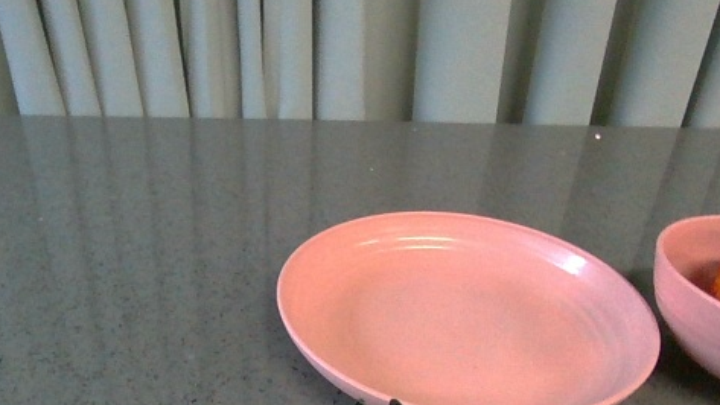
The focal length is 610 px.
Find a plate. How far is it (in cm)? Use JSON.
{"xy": [481, 322], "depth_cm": 33.9}
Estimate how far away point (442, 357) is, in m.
0.312
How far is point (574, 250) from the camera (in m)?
0.363
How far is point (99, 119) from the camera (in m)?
0.672
